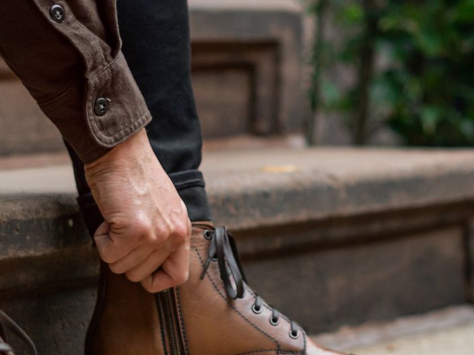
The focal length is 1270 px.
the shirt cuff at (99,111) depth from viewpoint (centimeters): 103
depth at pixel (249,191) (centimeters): 146
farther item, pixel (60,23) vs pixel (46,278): pixel (46,278)
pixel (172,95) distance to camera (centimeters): 120
